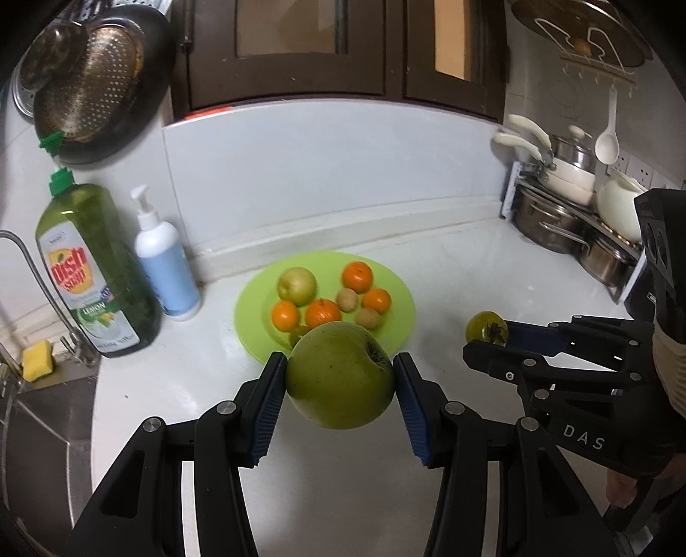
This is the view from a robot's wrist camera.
1. camera to the point at x=544, y=155 distance pls
425 mm
2. For this image, is the camera closer to the point at x=324, y=193 or not, when compared with the point at x=187, y=340?
No
3. distance the point at x=240, y=149 and the point at x=276, y=375
328 mm
4. What's the camera's distance to the point at x=205, y=333?
305 mm
5. Need depth of the point at x=456, y=175 from the camera.
486 mm
6. If I drew a straight line from the point at x=456, y=175 to the point at x=544, y=155, how long would it be?
259 mm
7. What's the depth to the point at x=240, y=149?
305 mm
8. Give me the depth of the point at x=276, y=375.
95 mm
